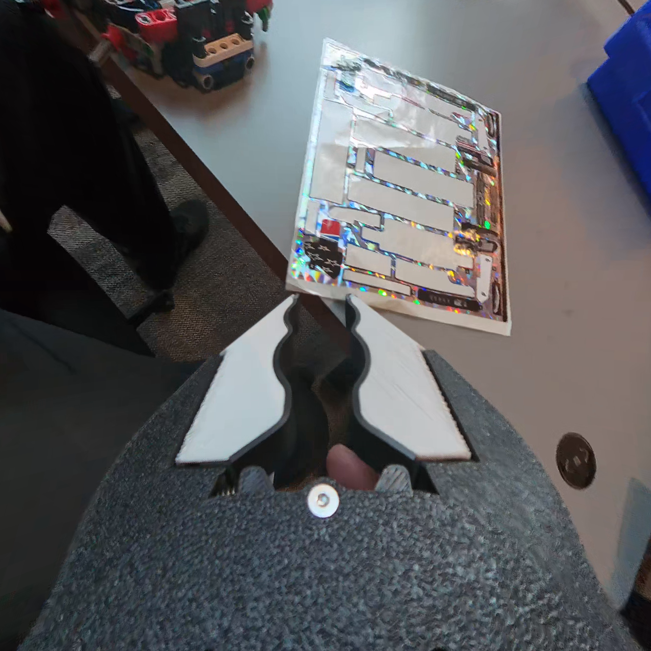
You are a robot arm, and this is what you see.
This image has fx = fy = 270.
**Question:** Is the holographic sticker sheet at column 405, row 186 nearer the camera than the spot at column 119, row 208 is? Return a boolean.
**Answer:** true

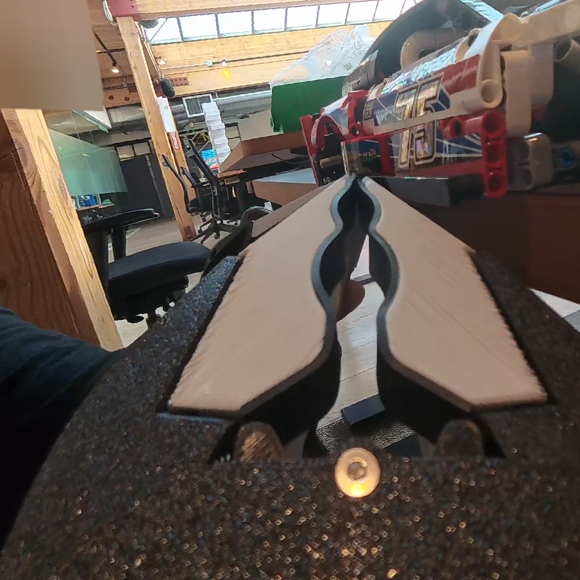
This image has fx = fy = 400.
**Question:** Is the spot at column 382, row 191 nearer the camera than the spot at column 484, row 395 is? Return a boolean.
**Answer:** false

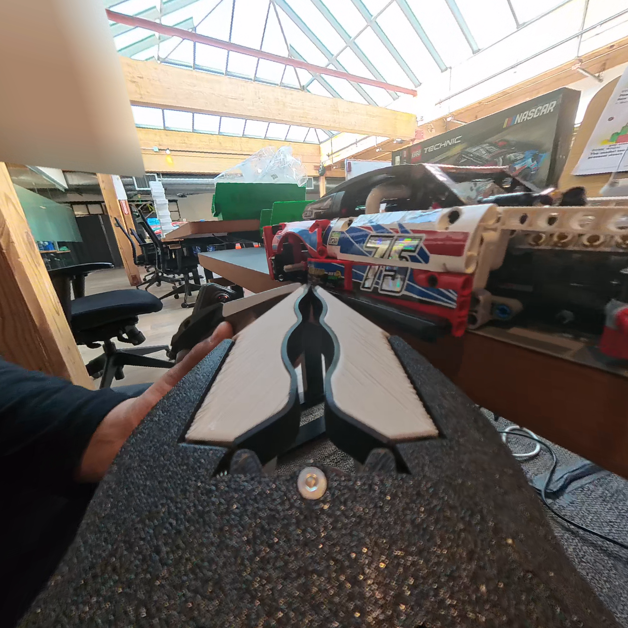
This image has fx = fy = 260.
**Question:** Is the Lego race car at column 391, row 258 nearer the camera than the spot at column 32, row 385 is? Return a boolean.
**Answer:** true

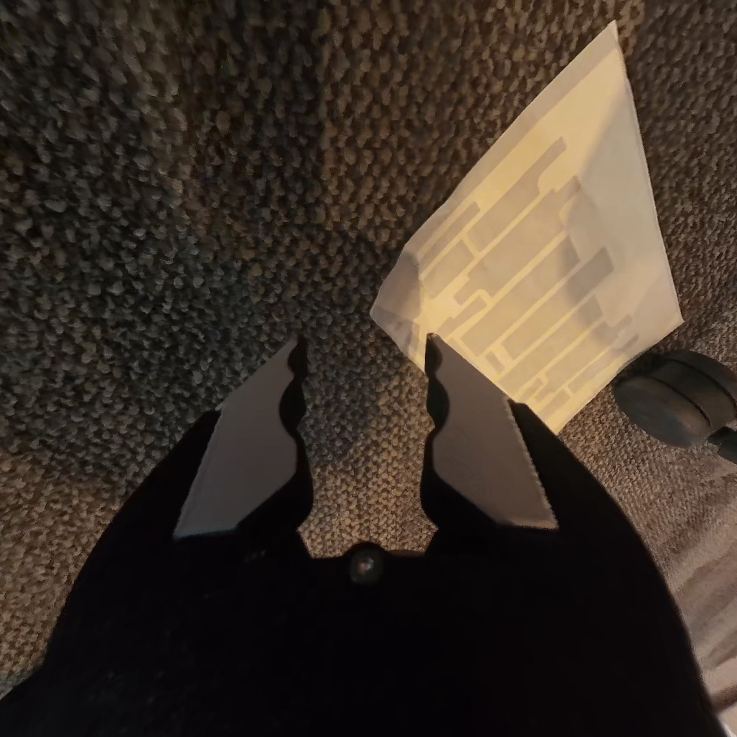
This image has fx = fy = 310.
**Question:** Is the spot at column 630, row 446 nearer the camera than the carpet at column 199, row 199 is? Return a boolean.
**Answer:** false

